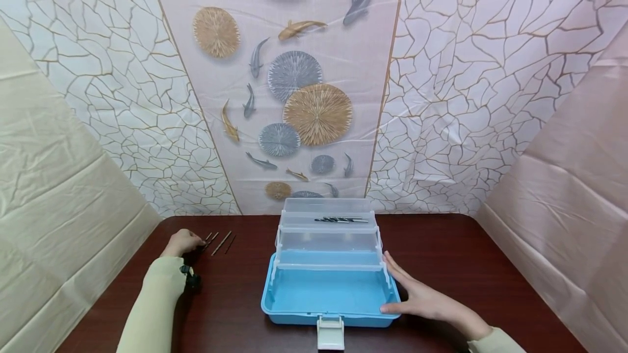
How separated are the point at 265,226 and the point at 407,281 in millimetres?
459

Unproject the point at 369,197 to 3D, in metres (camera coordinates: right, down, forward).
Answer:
(0.181, 0.072, 0.703)

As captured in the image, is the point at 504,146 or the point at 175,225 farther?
the point at 175,225

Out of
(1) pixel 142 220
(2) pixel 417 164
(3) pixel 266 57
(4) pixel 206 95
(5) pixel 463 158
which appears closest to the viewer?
(3) pixel 266 57

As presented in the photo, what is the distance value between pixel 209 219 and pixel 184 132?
1.180 feet

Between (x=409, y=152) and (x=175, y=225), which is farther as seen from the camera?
(x=175, y=225)

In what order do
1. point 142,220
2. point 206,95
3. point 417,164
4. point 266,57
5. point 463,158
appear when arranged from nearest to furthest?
1. point 266,57
2. point 206,95
3. point 463,158
4. point 417,164
5. point 142,220

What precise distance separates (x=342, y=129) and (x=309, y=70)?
0.157 metres

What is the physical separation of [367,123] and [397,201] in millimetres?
295

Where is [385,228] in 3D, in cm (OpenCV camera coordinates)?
(23.2, 17.6, 71.6)

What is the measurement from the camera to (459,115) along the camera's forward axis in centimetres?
51.2

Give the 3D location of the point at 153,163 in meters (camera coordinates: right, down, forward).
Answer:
(-0.409, -0.036, 0.623)

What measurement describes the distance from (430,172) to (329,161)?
268mm

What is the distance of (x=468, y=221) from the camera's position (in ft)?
2.371

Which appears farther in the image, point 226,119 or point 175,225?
point 175,225

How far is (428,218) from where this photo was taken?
0.742m

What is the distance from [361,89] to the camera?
48.6 cm

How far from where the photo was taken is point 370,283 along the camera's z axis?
22.02 inches

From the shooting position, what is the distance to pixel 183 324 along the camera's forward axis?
502 millimetres

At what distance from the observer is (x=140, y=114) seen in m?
0.531

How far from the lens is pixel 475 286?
57.7 cm

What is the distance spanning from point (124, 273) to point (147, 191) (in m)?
0.247

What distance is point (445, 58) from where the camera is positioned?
0.437m
